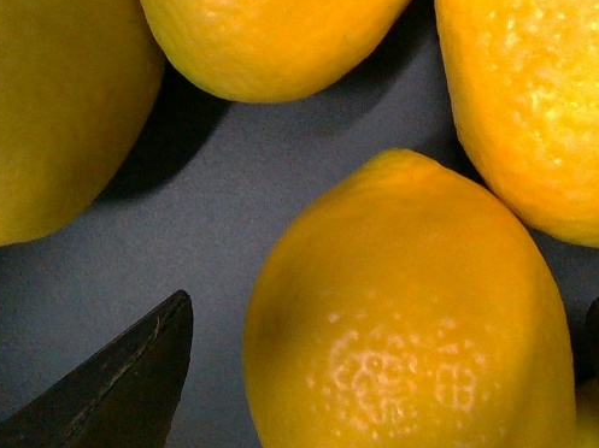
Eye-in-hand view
> camera to the roundish yellow-orange lemon distance pls
71 mm
> Need the left-right offset of the roundish yellow-orange lemon wrt the fingertips.
1 mm right
